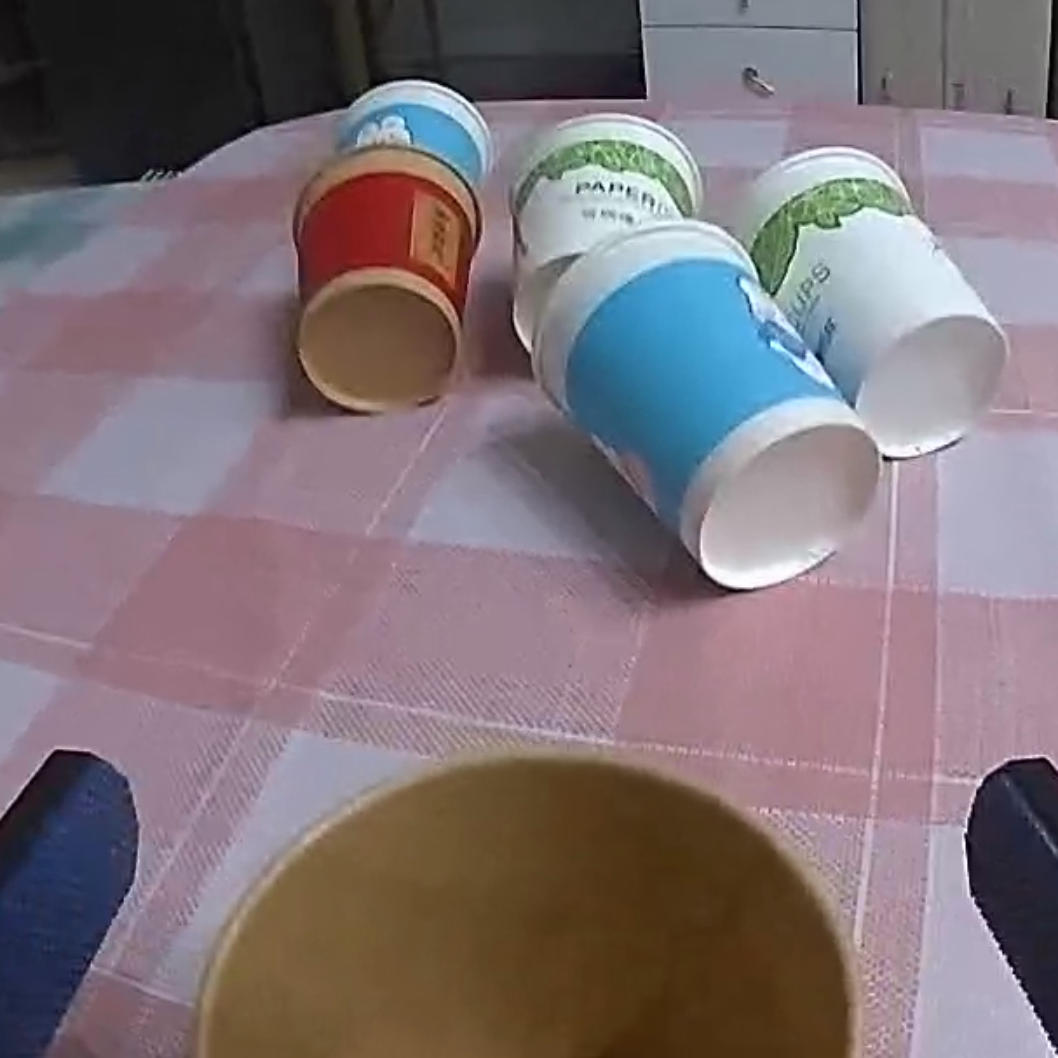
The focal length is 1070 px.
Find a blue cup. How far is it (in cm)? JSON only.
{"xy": [671, 354], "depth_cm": 26.2}
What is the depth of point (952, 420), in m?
0.304
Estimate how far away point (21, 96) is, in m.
2.058
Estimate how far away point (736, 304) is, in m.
0.270
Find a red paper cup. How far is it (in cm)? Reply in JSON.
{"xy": [391, 227], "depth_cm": 35.2}
